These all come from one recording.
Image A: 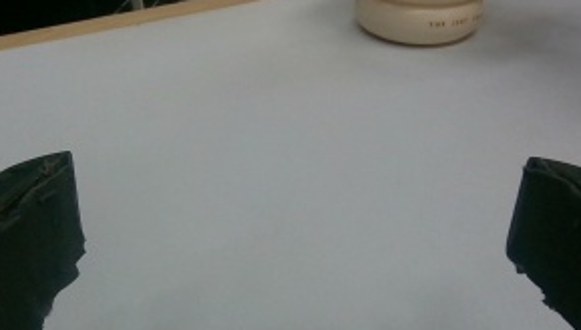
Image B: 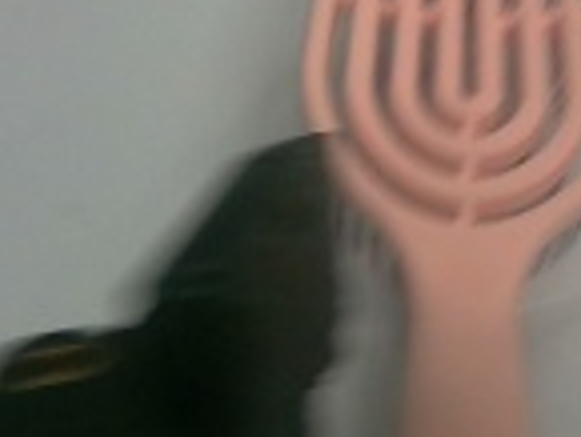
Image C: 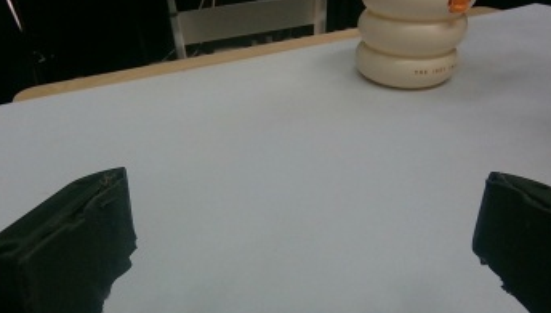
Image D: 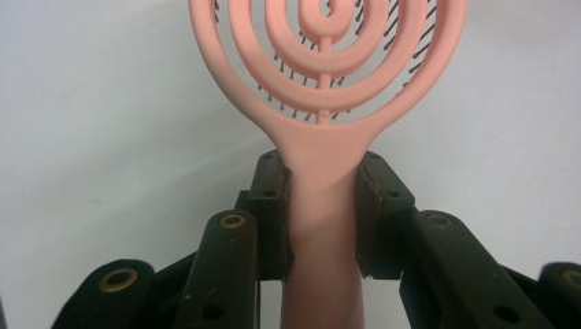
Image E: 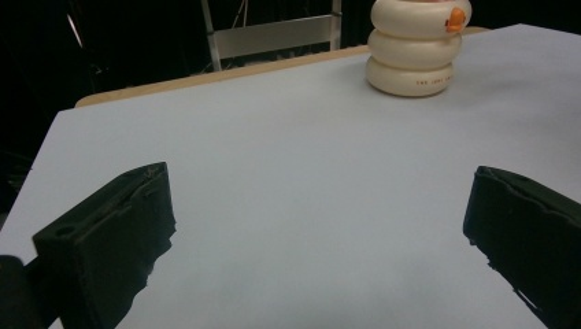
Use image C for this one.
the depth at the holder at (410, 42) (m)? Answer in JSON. {"result_m": 0.319}
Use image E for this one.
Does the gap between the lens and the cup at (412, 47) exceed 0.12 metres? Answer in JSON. {"result": true}
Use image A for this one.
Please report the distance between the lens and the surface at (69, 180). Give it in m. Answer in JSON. {"result_m": 0.079}
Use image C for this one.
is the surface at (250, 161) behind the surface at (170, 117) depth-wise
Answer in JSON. {"result": false}
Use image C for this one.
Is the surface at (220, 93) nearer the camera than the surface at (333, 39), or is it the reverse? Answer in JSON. {"result": "surface at (220, 93)"}
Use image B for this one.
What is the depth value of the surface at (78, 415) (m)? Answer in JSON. {"result_m": 0.068}
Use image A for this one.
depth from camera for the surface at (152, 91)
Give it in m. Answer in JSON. {"result_m": 0.299}
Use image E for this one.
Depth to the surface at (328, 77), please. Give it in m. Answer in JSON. {"result_m": 0.407}
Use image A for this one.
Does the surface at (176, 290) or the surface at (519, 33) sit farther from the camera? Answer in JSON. {"result": "surface at (519, 33)"}
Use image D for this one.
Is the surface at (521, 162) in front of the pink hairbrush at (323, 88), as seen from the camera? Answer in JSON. {"result": false}
